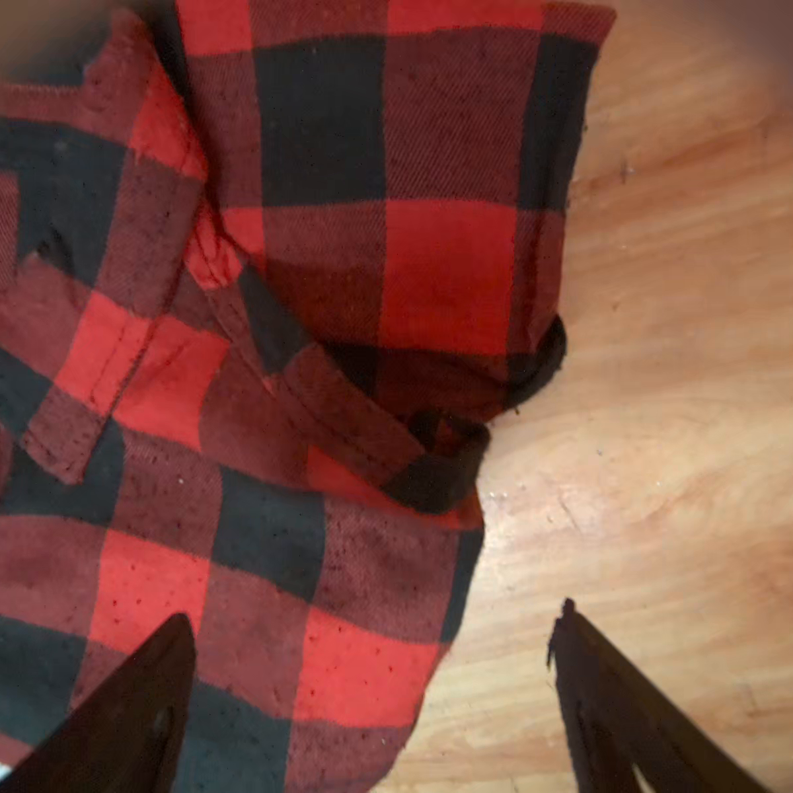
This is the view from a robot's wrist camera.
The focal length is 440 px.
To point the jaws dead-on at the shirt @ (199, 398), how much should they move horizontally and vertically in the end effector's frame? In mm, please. 57 mm left, 23 mm up.
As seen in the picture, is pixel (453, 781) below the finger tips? Yes.
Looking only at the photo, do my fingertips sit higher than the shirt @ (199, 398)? No.
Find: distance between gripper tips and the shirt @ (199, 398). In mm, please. Approximately 88 mm.
